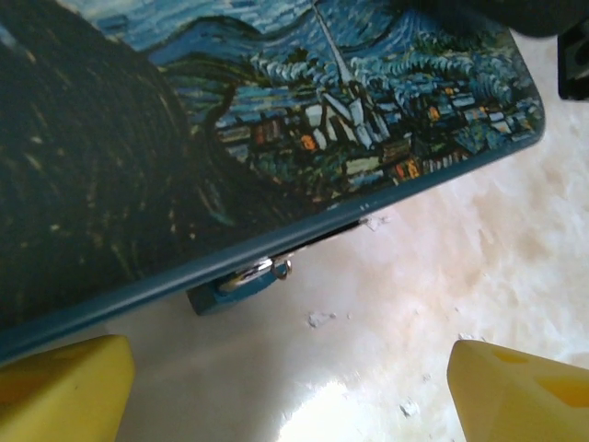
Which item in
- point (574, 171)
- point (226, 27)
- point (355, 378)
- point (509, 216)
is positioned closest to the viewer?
point (226, 27)

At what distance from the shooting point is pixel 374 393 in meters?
0.140

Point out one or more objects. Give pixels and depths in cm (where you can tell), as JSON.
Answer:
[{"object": "padlock", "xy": [241, 284]}, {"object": "painted tin box", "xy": [276, 110], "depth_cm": 6.5}]

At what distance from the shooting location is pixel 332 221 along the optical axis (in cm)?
6.5

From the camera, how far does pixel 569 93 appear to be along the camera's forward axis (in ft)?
0.336

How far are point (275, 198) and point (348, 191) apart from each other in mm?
14

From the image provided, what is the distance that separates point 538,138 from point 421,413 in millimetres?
115

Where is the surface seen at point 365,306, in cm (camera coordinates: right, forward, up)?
(3.2, 14.9, -3.4)

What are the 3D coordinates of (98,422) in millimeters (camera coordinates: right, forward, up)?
(-42, 79, -44)

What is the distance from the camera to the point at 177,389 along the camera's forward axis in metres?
0.110

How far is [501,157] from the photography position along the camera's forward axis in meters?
0.087

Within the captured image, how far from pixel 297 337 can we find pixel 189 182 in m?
0.092

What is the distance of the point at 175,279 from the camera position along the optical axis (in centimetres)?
5.4

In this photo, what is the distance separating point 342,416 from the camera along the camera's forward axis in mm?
132

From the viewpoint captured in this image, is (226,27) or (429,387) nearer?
(226,27)

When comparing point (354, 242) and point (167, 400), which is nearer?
point (167, 400)

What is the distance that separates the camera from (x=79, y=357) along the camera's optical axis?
7.7 centimetres

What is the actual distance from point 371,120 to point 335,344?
0.094 m
